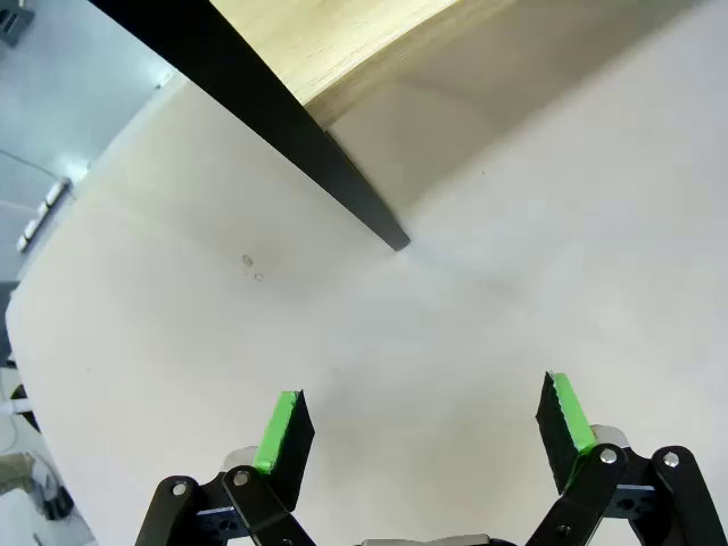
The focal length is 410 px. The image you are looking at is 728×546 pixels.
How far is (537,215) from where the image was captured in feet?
0.74

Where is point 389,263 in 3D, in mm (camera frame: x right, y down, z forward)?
(14, -9, 244)

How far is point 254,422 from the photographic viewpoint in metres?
0.26

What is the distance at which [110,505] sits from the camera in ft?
0.93

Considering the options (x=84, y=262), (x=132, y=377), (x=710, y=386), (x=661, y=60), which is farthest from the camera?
(x=84, y=262)

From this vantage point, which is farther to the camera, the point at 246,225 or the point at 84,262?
the point at 84,262

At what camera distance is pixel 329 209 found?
0.26m

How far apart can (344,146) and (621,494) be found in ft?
0.79

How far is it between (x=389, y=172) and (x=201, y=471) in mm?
246

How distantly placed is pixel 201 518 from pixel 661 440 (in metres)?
0.25

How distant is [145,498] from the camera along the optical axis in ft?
0.90

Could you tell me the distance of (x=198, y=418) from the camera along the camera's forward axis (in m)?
0.27

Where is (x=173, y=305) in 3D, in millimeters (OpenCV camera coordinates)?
(-139, 19, 277)

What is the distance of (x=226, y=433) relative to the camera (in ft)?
0.85

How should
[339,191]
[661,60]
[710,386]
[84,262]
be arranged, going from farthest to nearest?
[84,262] > [661,60] > [710,386] > [339,191]

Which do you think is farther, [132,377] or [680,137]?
[132,377]

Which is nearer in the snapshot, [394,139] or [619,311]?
[619,311]

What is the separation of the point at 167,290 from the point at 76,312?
116 mm

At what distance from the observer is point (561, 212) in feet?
0.73

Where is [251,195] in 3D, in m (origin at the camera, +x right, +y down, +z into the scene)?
(-0.077, -0.057, 0.268)

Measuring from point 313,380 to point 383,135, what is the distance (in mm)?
160

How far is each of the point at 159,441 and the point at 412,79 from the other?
0.32 m

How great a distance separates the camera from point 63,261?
1.027 feet
